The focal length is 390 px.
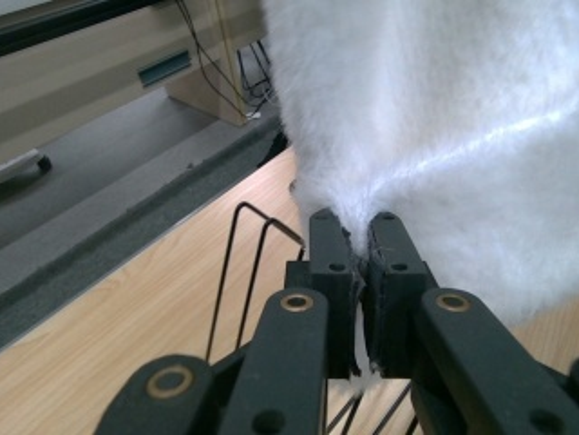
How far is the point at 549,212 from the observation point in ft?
0.398

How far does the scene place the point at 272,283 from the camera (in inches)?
16.93

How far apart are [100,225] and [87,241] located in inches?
2.87

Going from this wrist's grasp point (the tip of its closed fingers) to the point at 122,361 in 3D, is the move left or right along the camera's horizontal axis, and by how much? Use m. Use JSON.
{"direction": "left", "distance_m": 0.176}

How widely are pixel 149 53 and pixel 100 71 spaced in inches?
7.14

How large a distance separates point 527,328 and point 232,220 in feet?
1.139

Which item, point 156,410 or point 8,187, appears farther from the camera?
point 8,187

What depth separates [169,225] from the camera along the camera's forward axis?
4.555 ft

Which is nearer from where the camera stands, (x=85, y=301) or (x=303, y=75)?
(x=303, y=75)

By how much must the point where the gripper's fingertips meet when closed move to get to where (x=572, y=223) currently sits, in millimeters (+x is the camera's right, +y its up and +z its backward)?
(78, 5, -11)

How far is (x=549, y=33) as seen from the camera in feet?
0.321

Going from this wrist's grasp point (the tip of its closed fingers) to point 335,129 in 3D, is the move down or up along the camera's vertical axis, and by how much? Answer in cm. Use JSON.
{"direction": "up", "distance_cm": 3.2}

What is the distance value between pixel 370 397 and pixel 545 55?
0.304 m

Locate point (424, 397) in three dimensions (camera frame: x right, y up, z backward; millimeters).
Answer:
(24, -32, -69)

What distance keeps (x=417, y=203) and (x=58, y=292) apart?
1.370m

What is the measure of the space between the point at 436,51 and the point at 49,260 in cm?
148.9

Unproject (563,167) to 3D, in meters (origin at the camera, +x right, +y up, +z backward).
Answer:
(0.081, 0.015, -0.111)

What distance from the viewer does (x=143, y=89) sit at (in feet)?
4.618

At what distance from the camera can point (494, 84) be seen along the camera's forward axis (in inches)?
4.14

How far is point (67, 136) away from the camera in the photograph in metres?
1.880

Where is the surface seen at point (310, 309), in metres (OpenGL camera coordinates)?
(0.004, -0.016, -0.067)

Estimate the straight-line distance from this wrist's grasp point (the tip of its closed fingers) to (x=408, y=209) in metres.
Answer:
0.024

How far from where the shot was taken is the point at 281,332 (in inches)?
2.45

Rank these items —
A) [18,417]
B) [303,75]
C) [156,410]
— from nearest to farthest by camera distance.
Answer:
[156,410]
[303,75]
[18,417]

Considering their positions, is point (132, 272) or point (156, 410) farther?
point (132, 272)

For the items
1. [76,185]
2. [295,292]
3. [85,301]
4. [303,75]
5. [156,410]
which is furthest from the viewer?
[76,185]

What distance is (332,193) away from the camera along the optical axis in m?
0.114
